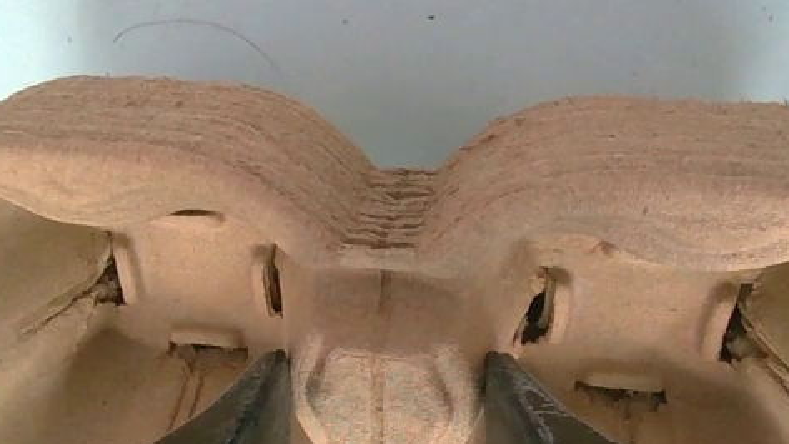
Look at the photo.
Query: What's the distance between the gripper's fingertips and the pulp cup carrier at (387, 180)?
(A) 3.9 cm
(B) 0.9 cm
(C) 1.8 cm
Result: A
